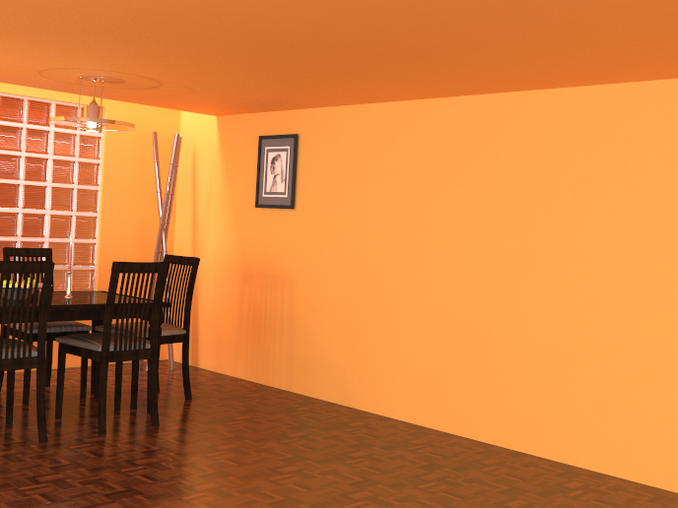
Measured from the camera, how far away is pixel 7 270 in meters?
3.66

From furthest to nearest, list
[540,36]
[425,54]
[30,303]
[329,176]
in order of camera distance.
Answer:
1. [329,176]
2. [30,303]
3. [425,54]
4. [540,36]

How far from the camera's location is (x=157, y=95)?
4999mm

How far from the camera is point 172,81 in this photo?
446 centimetres

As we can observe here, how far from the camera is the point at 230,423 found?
4.40 metres

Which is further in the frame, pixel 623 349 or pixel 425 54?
pixel 623 349

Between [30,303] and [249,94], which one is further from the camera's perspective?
[249,94]

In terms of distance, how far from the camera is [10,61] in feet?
13.5

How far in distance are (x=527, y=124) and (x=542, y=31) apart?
124cm

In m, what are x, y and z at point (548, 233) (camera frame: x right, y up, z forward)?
(0.97, 0.09, 4.06)

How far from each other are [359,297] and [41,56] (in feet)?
6.86

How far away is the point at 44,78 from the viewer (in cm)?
459

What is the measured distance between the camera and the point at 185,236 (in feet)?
20.1

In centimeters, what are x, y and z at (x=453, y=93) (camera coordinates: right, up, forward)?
(57, 80, 434)

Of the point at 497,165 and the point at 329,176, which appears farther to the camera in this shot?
the point at 329,176

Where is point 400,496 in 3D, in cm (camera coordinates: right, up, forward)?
(24, -93, 336)

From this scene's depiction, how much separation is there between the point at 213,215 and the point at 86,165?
2.91 ft

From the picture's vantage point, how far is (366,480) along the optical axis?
3.54 metres

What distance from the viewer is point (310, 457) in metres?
3.85

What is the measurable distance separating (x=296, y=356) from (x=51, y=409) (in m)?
1.46

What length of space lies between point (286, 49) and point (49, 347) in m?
2.51

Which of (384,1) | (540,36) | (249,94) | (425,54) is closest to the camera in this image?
(384,1)

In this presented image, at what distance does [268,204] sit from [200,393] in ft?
4.05
